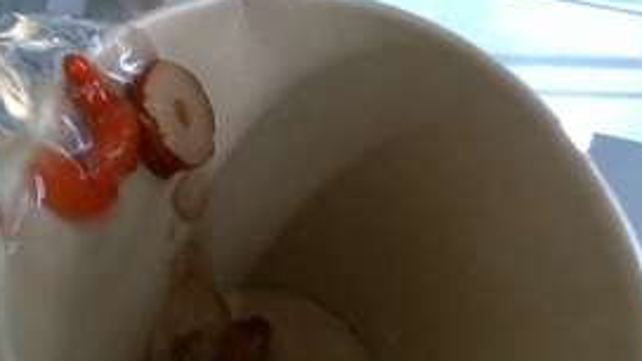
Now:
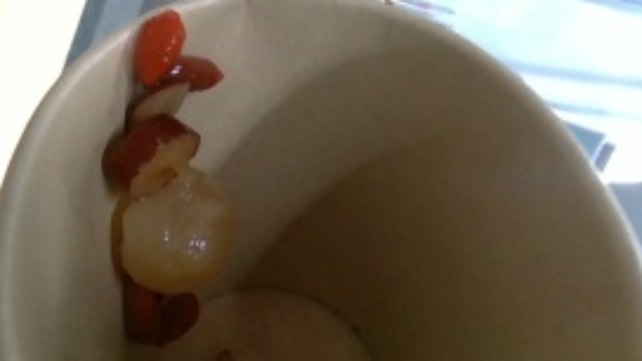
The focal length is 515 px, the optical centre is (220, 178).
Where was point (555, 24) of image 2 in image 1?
[470, 13]
